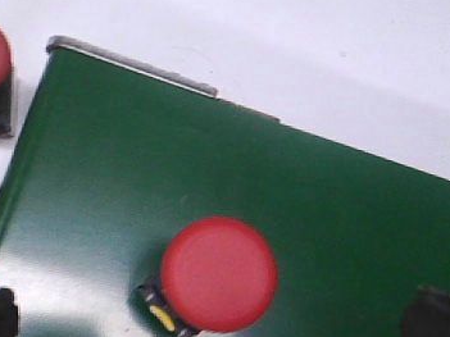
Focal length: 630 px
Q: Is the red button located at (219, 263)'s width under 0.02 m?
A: No.
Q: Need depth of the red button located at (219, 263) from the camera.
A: 0.206 m.
